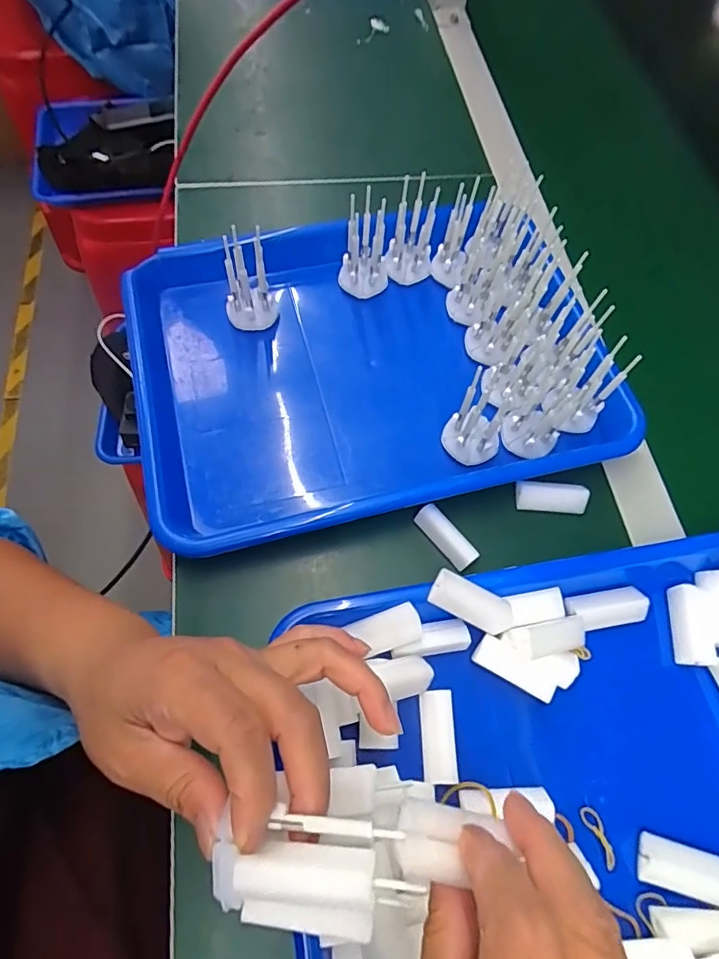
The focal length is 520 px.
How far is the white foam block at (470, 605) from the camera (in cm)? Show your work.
Opposite edges: (433, 584), (513, 625)
Actual span ≈ 5.1 cm
Span in pixels = √((513 − 433)² + (625 − 584)²) = 90 px
Depth = focal length × actual span / span in pixels = 520 × 5.1 / 90 = 29.5 cm
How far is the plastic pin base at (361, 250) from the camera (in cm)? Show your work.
Opposite edges: (366, 187), (369, 299)
Actual span ≈ 8.5 cm
Span in pixels = √((369 − 366)² + (299 − 187)²) = 112 px
Depth = focal length × actual span / span in pixels = 520 × 8.5 / 112 = 39.5 cm
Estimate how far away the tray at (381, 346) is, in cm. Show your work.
Opposite edges: (146, 476), (640, 358)
Actual span ≈ 35.8 cm
Span in pixels = √((640 − 146)² + (476 − 358)²) = 508 px
Depth = focal length × actual span / span in pixels = 520 × 35.8 / 508 = 36.6 cm
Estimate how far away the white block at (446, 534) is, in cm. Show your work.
Opposite edges: (420, 509), (471, 565)
Actual span ≈ 4.8 cm
Span in pixels = √((471 − 420)² + (565 − 509)²) = 76 px
Depth = focal length × actual span / span in pixels = 520 × 4.8 / 76 = 32.8 cm
